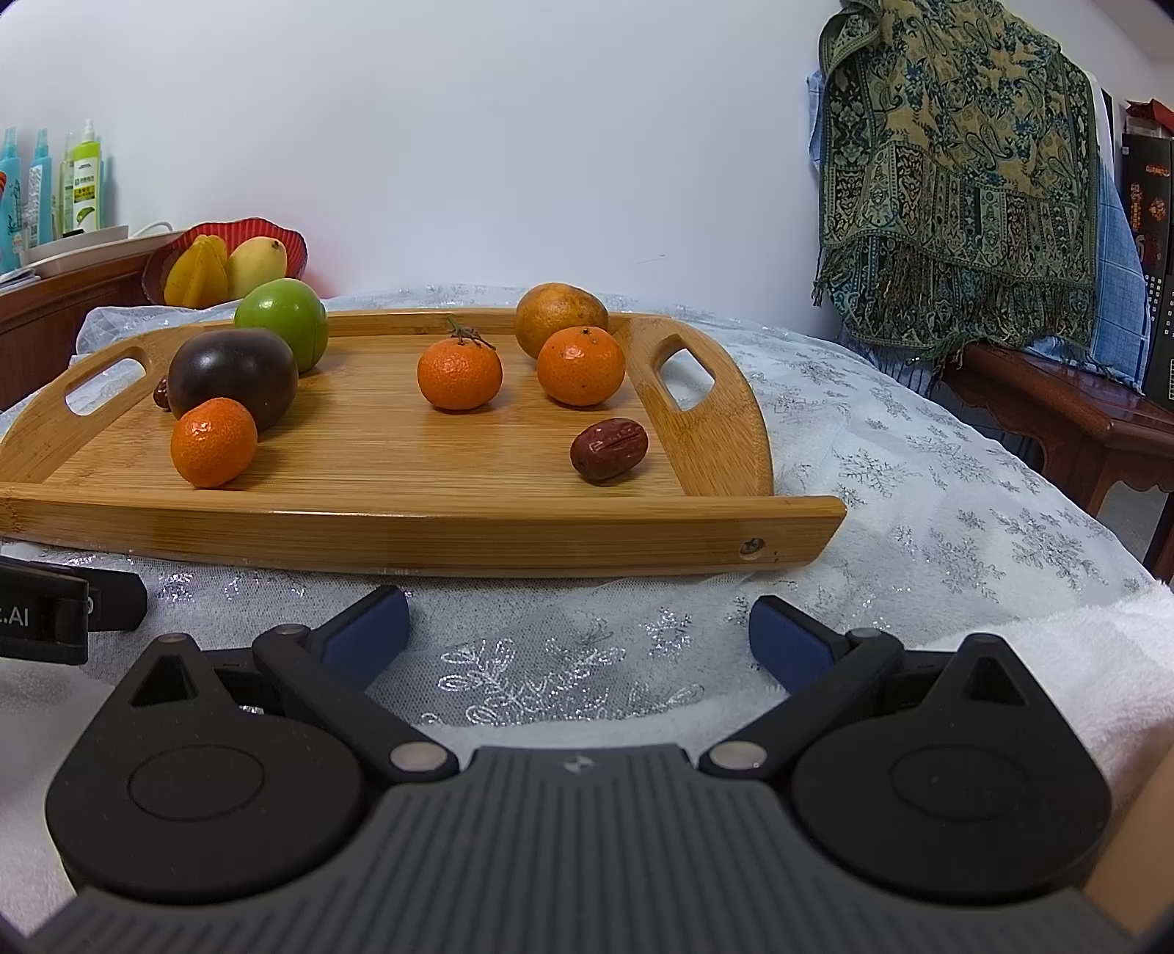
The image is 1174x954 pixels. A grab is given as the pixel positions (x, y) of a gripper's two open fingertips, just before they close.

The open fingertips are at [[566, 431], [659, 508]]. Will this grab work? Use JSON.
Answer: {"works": true}

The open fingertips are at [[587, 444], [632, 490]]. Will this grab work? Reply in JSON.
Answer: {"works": true}

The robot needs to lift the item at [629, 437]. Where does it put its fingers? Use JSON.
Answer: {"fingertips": [[543, 459], [670, 467]]}

